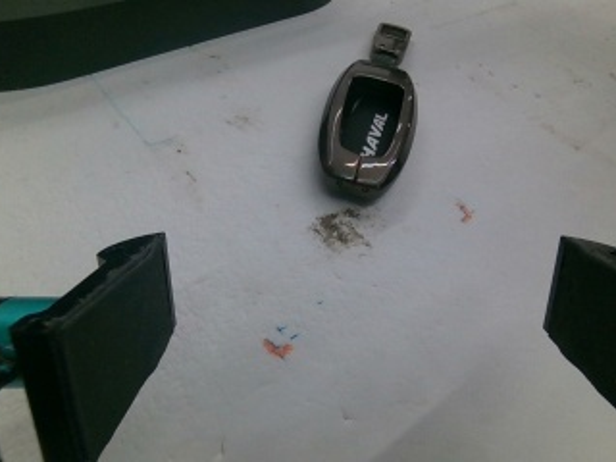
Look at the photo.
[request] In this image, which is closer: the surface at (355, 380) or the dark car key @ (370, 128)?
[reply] surface at (355, 380)
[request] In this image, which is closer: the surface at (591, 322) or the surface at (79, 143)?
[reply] surface at (591, 322)
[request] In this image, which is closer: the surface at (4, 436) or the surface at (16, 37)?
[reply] surface at (4, 436)
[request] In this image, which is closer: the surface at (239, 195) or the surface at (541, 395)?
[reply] surface at (541, 395)
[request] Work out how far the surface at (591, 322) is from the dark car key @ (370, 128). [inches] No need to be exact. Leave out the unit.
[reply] 5
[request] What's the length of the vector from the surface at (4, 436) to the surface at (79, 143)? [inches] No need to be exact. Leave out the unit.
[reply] 5
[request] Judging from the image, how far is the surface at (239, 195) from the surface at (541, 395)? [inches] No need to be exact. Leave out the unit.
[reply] 5
